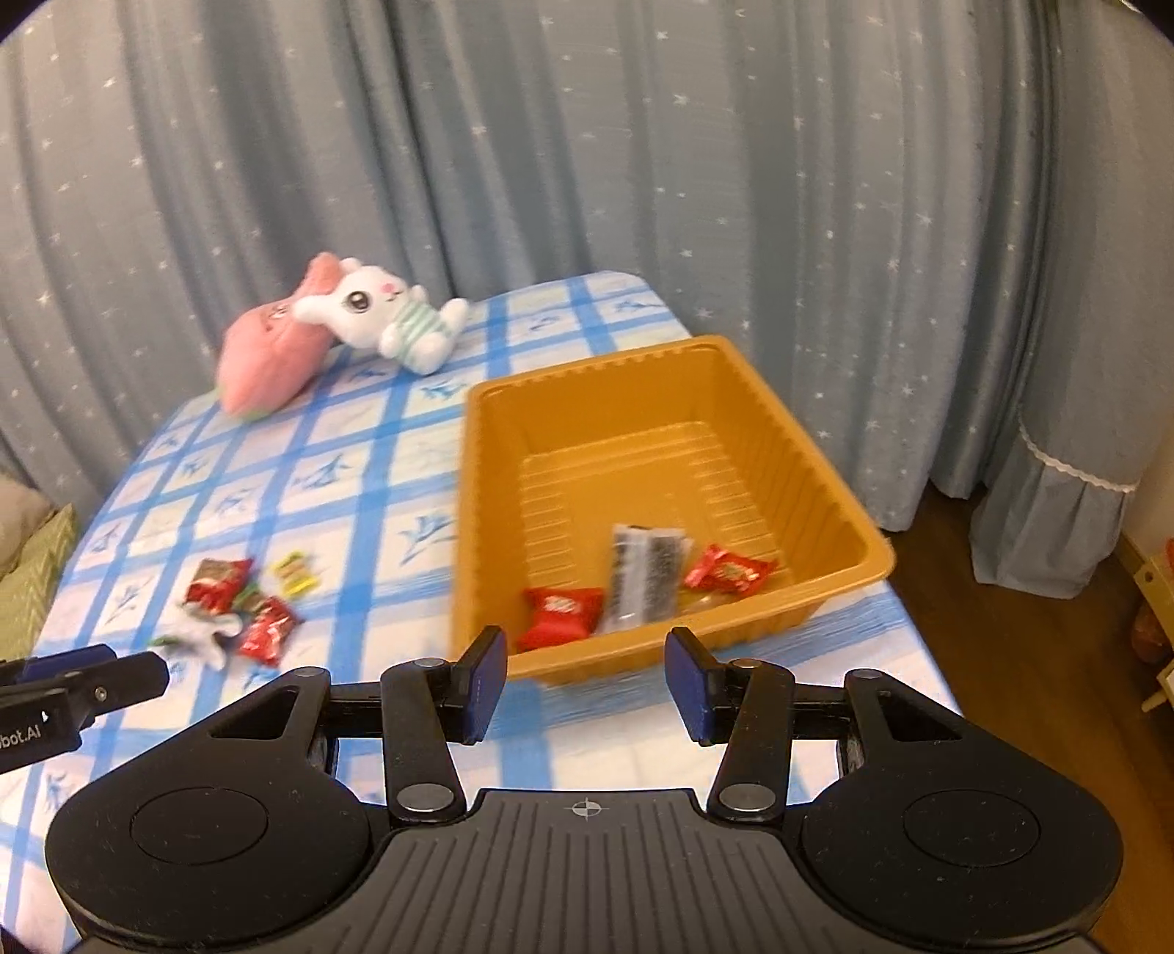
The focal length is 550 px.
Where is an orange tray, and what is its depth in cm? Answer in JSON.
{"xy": [485, 478], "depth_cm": 35.5}
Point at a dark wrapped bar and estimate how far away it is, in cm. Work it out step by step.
Location: (646, 569)
Edge pixels: (611, 577), (678, 587)
Size in pixels = sqrt((678 - 611)^2 + (587 - 577)^2) = 68 px
Physical size ≈ 3.9 cm
Depth = focal length * physical size / size in pixels = 550 * 3.9 / 68 = 31.5 cm
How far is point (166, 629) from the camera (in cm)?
36.9
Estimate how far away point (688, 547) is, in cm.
33.5
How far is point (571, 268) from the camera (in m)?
0.84
